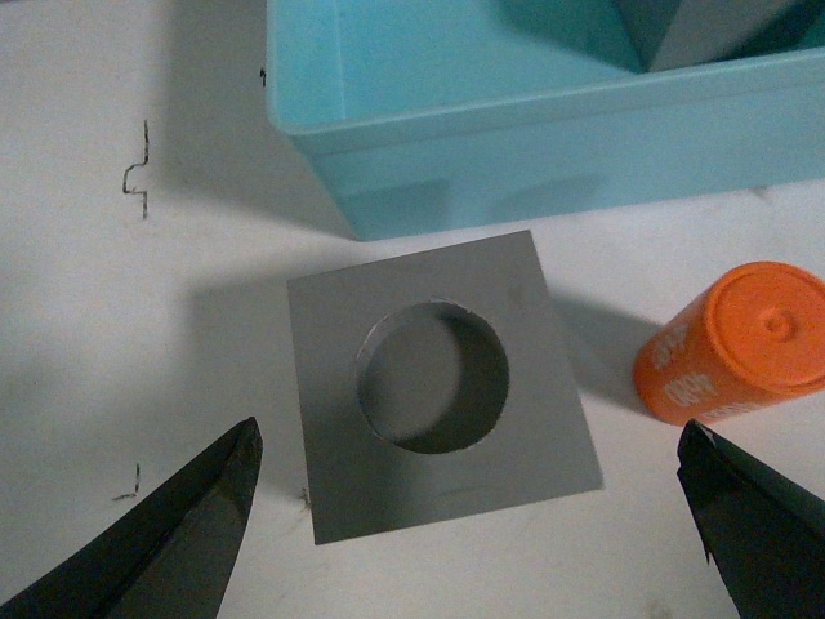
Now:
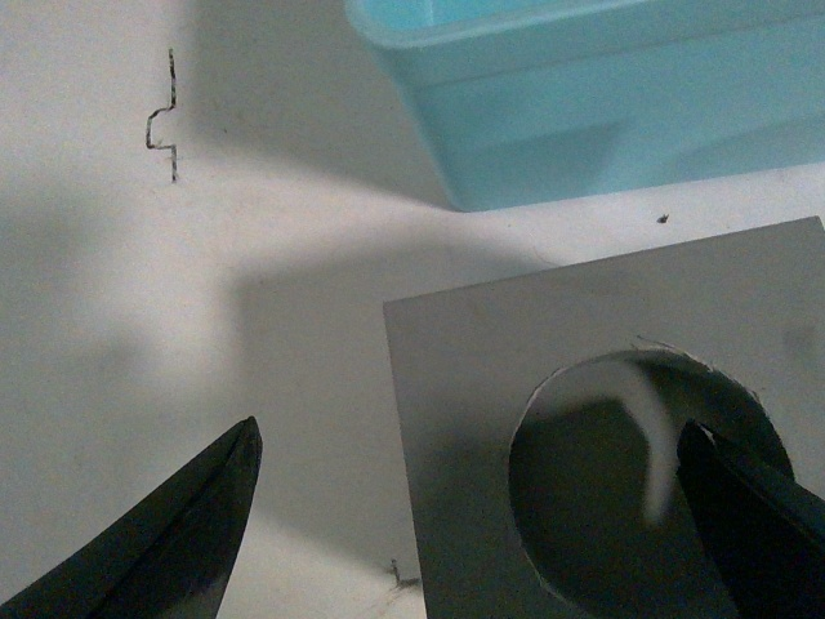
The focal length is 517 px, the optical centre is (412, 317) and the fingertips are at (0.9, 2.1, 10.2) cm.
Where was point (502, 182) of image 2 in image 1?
[379, 219]
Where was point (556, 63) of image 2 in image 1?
[388, 145]
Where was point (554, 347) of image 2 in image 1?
[387, 303]
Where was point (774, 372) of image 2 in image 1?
[501, 311]
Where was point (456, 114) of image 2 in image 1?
[337, 172]
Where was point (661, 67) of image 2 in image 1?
[455, 148]
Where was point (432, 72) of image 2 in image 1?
[317, 148]
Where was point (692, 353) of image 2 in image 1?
[460, 303]
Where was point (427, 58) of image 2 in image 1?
[312, 141]
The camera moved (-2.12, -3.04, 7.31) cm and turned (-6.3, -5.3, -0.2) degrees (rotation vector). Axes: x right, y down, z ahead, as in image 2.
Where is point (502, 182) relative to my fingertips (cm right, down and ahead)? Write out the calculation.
In image 1: (379, 219)
Lens distortion: small
With the camera's turn undone = (379, 219) rotated by (6.3, 5.3, 0.2) degrees = (427, 159)
Parallax in x = 427 - 502 = -75 px
Pixels from centre = 427 - 412 = 15 px
Depth = (focal length * move right - pixels from centre * move ahead) / parallax = (517 * (-2.12) - 15 * 7.31) / (-75) = (-1096.04 - 109.65) / (-75) = -1205.69 / (-75) = 16.1 cm
Right of the camera = (x - centre x) * depth / focal length = (502 - 412) * 16.1 / 517 = 2.8 cm
Down from the camera = (y - centre y) * depth / focal length = (182 - 317) * 16.1 / 517 = -4.2 cm
Offset = (right, down, depth) - fingertips = (2.8, -4.2, 16.1) - (0.9, 2.1, 10.2) = (1.9, -6.3, 5.9) cm
Between the fingers? no
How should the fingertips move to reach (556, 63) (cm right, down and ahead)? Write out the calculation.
In image 1: (388, 145)
Lens distortion: small
With the camera's turn undone = (388, 145) rotated by (6.3, 5.3, 0.2) degrees = (437, 79)
Parallax in x = 437 - 556 = -119 px
Pixels from centre = 437 - 412 = 25 px
Depth = (focal length * move right - pixels from centre * move ahead) / parallax = (517 * (-2.12) - 25 * 7.31) / (-119) = (-1096.04 - 182.75) / (-119) = -1278.79 / (-119) = 10.7 cm
Right of the camera = (x - centre x) * depth / focal length = (556 - 412) * 10.7 / 517 = 3.0 cm
Down from the camera = (y - centre y) * depth / focal length = (63 - 317) * 10.7 / 517 = -5.3 cm
Offset = (right, down, depth) - fingertips = (3.0, -5.3, 10.7) - (0.9, 2.1, 10.2) = (2.1, -7.4, 0.5) cm
Between the fingers? no
